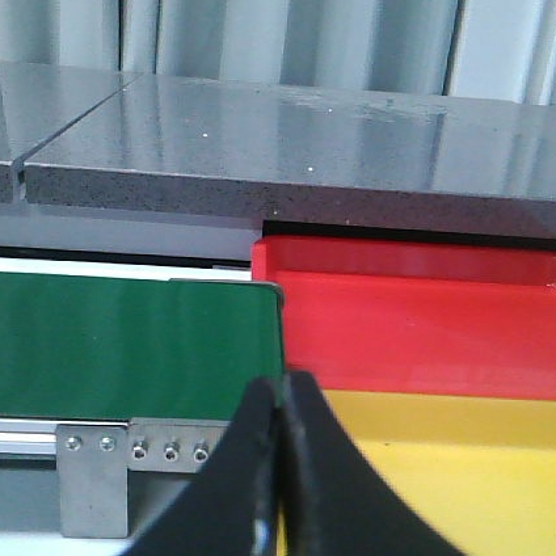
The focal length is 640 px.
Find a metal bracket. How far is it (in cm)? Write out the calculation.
Location: (89, 450)
Opposite edges: (59, 481), (126, 481)
Size in pixels = 126 − 59 = 67 px
True size ≈ 3.2 cm
Distance = focal length × true size / size in pixels = 640 × 3.2 / 67 = 30.6 cm
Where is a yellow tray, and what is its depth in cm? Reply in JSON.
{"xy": [544, 489], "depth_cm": 37.7}
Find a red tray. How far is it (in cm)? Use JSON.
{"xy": [395, 316], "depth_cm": 56.2}
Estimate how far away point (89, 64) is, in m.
1.181
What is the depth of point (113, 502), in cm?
31.8
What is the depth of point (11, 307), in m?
0.394
